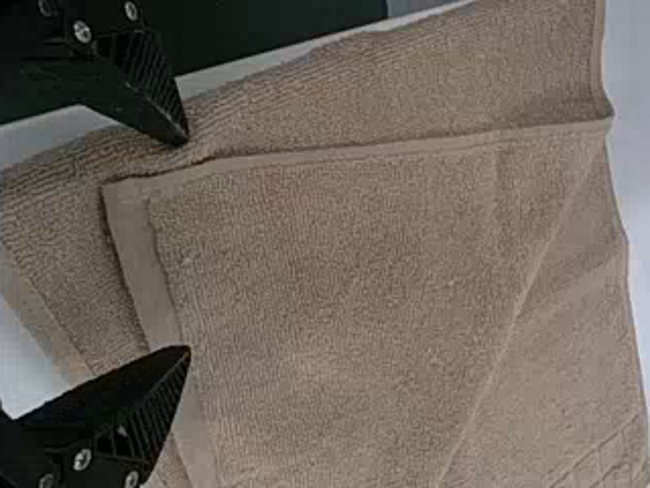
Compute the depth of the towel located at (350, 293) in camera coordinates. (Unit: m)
0.239 metres.
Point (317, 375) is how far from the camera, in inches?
9.4 inches.
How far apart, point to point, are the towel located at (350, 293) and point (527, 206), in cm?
13.1 centimetres.
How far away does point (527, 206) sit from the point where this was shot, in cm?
27.3 centimetres.
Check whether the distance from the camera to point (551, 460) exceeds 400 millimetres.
No.
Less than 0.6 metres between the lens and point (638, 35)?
Yes.
